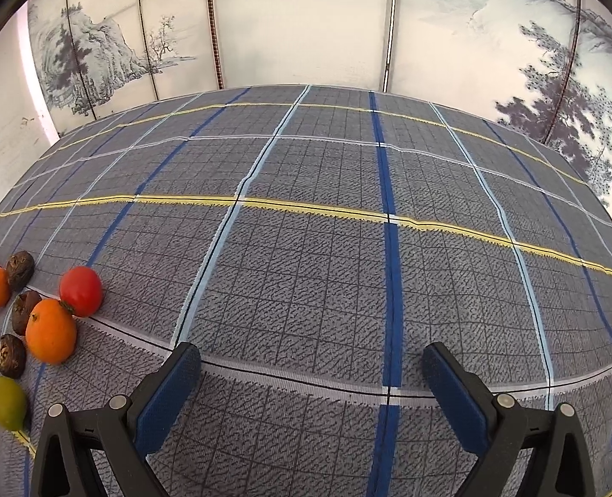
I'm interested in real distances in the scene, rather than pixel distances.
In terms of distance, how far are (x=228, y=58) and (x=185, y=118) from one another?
0.490 meters

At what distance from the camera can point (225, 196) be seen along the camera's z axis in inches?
7.27

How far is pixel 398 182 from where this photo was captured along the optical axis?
0.194 metres

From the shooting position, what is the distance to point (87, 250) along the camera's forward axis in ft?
0.512

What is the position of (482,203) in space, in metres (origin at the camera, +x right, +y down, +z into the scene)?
(0.147, -0.041, 0.181)

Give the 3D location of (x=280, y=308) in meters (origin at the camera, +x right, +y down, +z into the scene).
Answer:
(-0.012, 0.029, 0.125)

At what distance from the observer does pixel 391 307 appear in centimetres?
12.3

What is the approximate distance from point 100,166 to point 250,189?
24.6 centimetres

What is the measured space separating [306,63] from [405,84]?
0.279m

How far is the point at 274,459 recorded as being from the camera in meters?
0.078

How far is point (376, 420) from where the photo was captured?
8.8 cm

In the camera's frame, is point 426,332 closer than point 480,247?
Yes

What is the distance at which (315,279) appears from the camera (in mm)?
136

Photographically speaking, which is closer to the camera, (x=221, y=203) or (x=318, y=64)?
(x=221, y=203)

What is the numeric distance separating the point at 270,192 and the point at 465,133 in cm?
28.5

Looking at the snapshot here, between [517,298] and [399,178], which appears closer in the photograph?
[517,298]

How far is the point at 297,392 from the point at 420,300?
0.077 metres

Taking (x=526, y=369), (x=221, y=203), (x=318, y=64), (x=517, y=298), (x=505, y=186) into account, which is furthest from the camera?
(x=318, y=64)

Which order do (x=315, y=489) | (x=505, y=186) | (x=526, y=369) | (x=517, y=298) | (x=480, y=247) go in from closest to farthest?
(x=315, y=489)
(x=526, y=369)
(x=517, y=298)
(x=480, y=247)
(x=505, y=186)

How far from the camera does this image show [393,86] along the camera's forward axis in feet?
1.974

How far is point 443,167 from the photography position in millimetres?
214

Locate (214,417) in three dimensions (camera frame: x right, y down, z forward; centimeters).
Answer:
(-4.0, 7.1, 9.0)

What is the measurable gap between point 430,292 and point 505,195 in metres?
0.156
